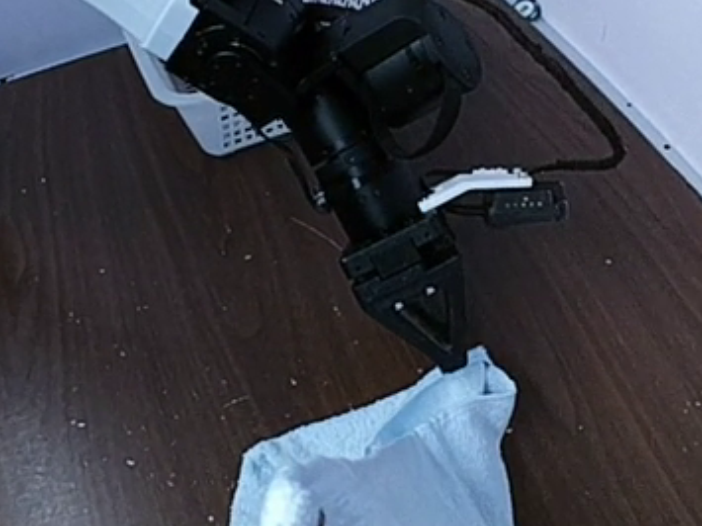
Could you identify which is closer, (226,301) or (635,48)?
(226,301)

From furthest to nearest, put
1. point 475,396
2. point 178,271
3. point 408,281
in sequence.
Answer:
point 178,271 > point 475,396 > point 408,281

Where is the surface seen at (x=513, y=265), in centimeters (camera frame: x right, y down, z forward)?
(13.4, 0.4, 54.4)

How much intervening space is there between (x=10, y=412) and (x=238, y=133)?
0.313 meters

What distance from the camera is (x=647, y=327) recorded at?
1.661 feet

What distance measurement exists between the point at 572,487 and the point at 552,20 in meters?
0.569

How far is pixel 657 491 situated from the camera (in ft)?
1.399

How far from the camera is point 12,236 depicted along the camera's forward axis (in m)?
0.567

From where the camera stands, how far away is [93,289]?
0.532 m

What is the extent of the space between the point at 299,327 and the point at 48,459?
215mm

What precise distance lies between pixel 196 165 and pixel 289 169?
0.292ft

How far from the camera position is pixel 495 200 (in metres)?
0.412

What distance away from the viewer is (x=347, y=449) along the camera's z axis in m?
0.441

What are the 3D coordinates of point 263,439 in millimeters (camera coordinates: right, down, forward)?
(-59, 124, 455)

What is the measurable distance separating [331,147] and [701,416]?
1.123ft

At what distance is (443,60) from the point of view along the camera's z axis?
13.93 inches

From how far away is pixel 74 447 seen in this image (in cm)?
44.8

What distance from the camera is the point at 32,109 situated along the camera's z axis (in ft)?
2.210

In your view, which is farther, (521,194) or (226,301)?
(226,301)

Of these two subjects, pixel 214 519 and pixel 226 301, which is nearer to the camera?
pixel 214 519

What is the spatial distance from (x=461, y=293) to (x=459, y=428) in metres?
0.087

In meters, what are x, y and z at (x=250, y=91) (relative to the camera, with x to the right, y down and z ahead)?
(-0.057, -0.097, 0.371)

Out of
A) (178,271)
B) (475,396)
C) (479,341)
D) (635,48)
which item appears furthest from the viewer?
(635,48)
